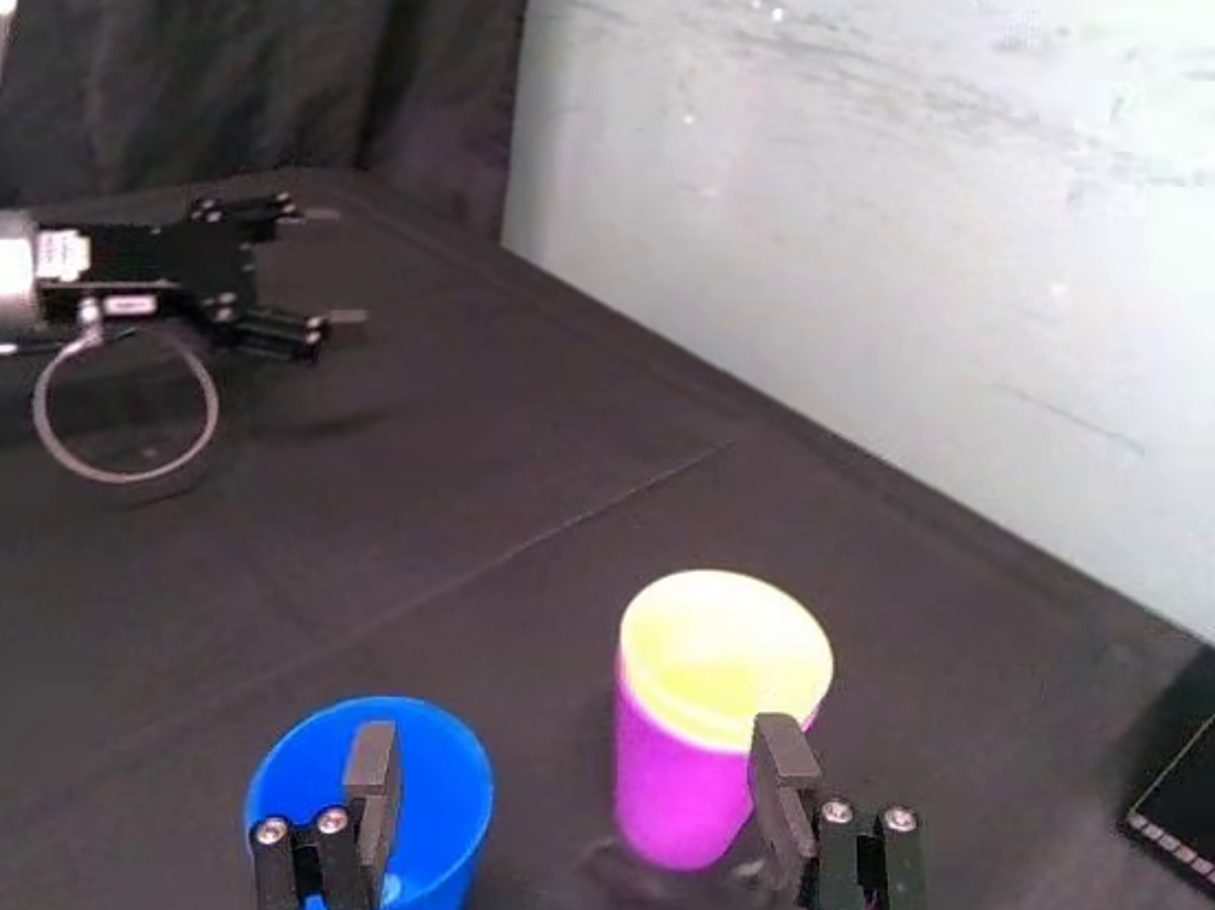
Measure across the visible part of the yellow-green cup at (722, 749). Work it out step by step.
Actual span ~ 10.2 cm
Endpoints: (721, 859), (726, 573)
Span in the image = sqrt((726 - 721)**2 + (859 - 573)**2) = 286 px
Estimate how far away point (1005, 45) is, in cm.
63.5
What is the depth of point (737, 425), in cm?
54.9
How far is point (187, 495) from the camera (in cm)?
45.3
